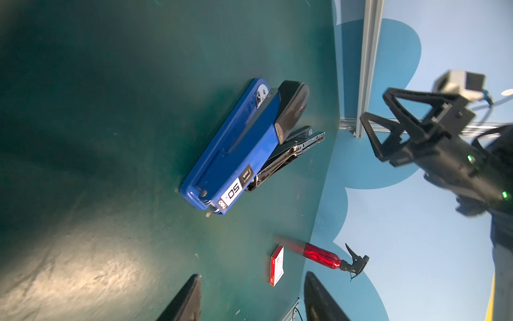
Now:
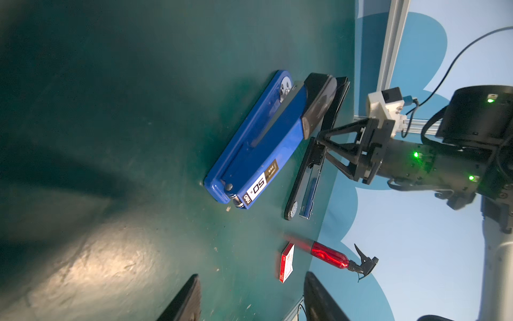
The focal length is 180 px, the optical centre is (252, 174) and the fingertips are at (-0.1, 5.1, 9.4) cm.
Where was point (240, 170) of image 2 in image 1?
[215, 176]
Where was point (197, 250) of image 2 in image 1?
[176, 257]
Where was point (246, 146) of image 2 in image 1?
[222, 152]
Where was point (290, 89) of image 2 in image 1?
[266, 96]
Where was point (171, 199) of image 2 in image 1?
[143, 207]
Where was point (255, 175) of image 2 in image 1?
[229, 181]
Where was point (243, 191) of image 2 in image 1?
[218, 197]
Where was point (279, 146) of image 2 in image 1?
[253, 152]
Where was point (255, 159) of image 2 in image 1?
[229, 165]
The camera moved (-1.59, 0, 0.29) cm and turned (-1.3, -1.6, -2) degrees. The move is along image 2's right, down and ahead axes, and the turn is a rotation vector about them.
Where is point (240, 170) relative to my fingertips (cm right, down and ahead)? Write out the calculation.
In image 1: (215, 176)
Lens distortion: small
Without the rotation = (215, 176) rotated by (1.3, 1.6, 2) degrees = (220, 171)
Shift in x = 220 - 240 = -20 px
Pixels from centre = 220 - 252 = -32 px
Depth = (focal length * move right - pixels from centre * move ahead) / shift = (180 * (-1.59) - (-32) * 0.29) / (-20) = (-286.2 - (-9.28)) / (-20) = -276.92 / (-20) = 13.8 cm
Right of the camera = (x - centre x) * depth / focal length = (240 - 252) * 13.8 / 180 = -0.9 cm
Down from the camera = (y - centre y) * depth / focal length = (170 - 174) * 13.8 / 180 = -0.3 cm
From the fingertips = (right, down, depth) - fingertips = (-0.9, -0.3, 13.8) - (-0.1, 5.1, 9.4) = (-0.8, -5.4, 4.4) cm
Between the fingers? no
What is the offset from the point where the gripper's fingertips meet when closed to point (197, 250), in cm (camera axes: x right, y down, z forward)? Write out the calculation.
In image 1: (176, 257)
Lens distortion: small
Without the rotation = (176, 257) rotated by (1.3, 1.6, 2) degrees = (180, 249)
Shift in x = 180 - 197 = -17 px
Pixels from centre = 180 - 252 = -72 px
Depth = (focal length * move right - pixels from centre * move ahead) / shift = (180 * (-1.59) - (-72) * 0.29) / (-17) = (-286.2 - (-20.88)) / (-17) = -265.32 / (-17) = 15.6 cm
Right of the camera: about -4.8 cm
Down from the camera: about 6.0 cm
From the fingertips = (right, down, depth) - fingertips = (-4.8, 6.0, 15.6) - (-0.1, 5.1, 9.4) = (-4.7, 0.9, 6.2) cm
Between the fingers? no
